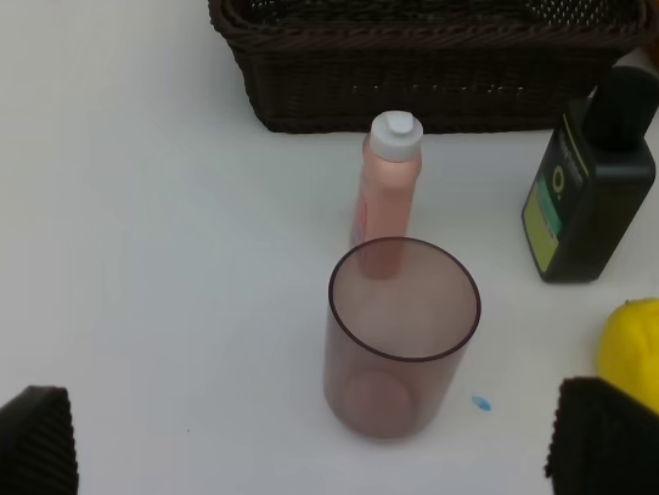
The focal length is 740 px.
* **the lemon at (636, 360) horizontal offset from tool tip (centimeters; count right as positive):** +17.3
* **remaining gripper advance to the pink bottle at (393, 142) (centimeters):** 27.0
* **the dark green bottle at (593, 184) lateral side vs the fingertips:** right
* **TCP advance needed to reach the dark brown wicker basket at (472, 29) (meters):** 0.391
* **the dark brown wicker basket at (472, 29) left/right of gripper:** right
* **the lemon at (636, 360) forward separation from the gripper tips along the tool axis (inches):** 8.6
